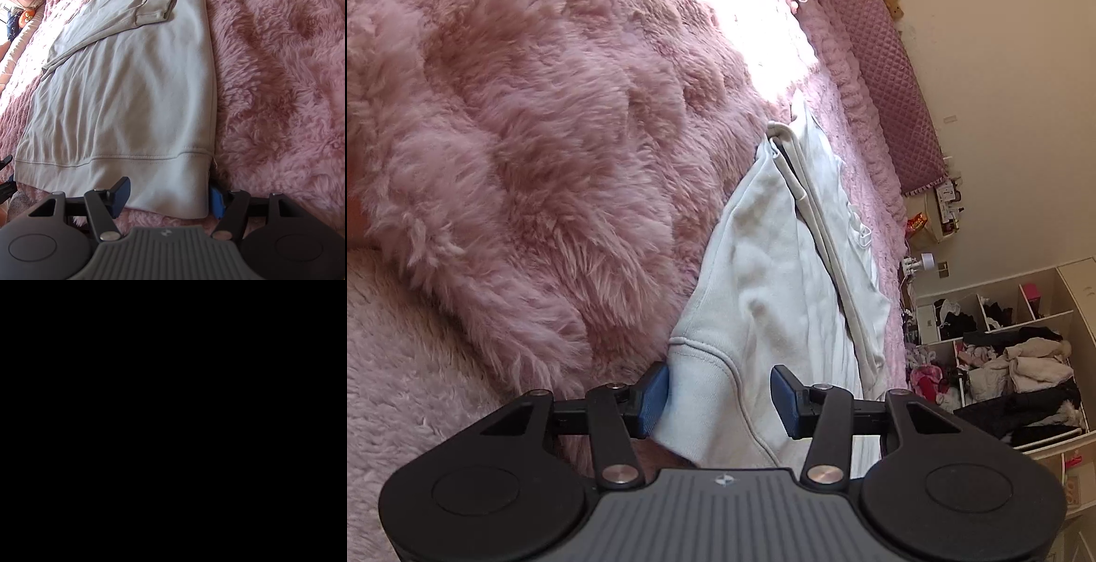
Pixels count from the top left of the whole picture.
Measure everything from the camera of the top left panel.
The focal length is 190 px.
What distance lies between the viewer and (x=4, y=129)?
0.576 m

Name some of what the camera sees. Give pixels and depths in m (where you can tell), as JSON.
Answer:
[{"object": "pale grey sweatshirt", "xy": [124, 107], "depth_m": 0.203}, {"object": "hem band", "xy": [118, 168]}, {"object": "fluffy pink blanket", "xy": [296, 79], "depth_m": 0.117}]

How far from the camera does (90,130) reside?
22.4cm

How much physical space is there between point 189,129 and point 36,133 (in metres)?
0.338

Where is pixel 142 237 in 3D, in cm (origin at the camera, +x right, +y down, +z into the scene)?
(-0.9, 3.1, 5.5)

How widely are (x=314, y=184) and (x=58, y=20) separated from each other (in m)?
1.069

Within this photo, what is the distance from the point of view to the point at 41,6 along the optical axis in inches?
45.41

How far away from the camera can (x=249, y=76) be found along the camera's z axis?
5.30 inches

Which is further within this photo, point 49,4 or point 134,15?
point 49,4

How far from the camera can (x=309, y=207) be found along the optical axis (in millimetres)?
89

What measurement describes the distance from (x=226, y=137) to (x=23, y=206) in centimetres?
45.3

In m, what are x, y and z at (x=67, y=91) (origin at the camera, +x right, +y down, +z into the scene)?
(-0.187, -0.087, 0.296)

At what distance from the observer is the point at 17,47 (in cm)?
101.2

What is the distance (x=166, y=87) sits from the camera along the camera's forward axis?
182 millimetres

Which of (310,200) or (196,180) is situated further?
(196,180)

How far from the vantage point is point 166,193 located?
0.492ft

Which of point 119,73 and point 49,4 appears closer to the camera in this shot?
point 119,73

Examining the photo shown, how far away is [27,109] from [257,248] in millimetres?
587
